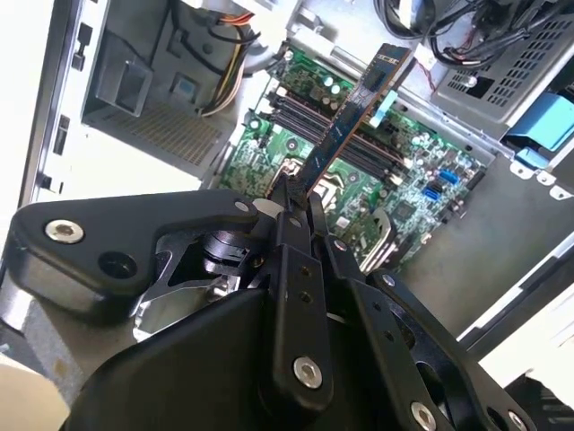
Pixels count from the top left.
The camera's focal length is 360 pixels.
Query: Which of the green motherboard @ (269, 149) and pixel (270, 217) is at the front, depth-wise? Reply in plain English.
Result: Of the green motherboard @ (269, 149) and pixel (270, 217), the one in front from the camera's view is pixel (270, 217).
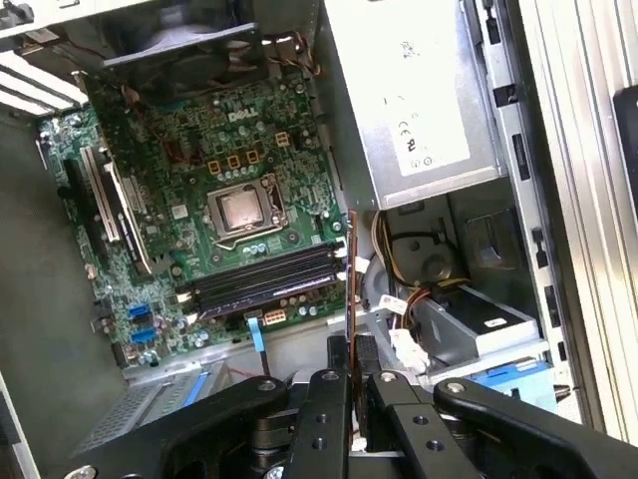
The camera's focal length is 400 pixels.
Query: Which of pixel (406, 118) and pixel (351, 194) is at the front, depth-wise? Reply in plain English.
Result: Of pixel (406, 118) and pixel (351, 194), the one in front from the camera's view is pixel (406, 118).
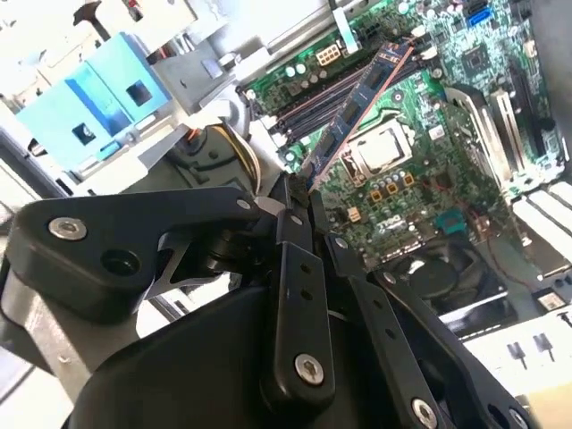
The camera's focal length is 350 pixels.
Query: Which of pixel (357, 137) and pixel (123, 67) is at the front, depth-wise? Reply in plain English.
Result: Of pixel (357, 137) and pixel (123, 67), the one in front from the camera's view is pixel (123, 67).
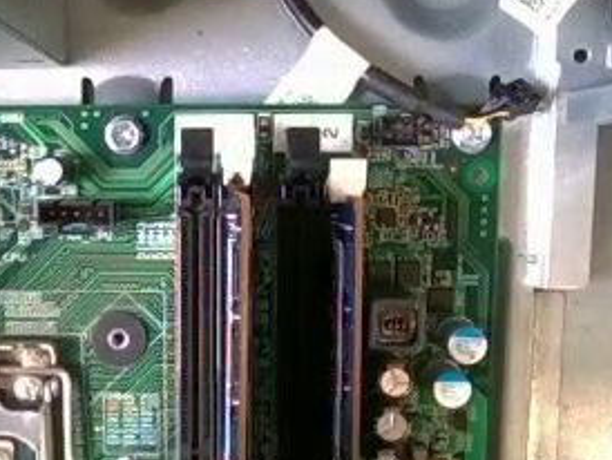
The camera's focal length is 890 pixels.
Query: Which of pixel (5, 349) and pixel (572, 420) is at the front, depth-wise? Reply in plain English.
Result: Of pixel (5, 349) and pixel (572, 420), the one in front from the camera's view is pixel (5, 349).
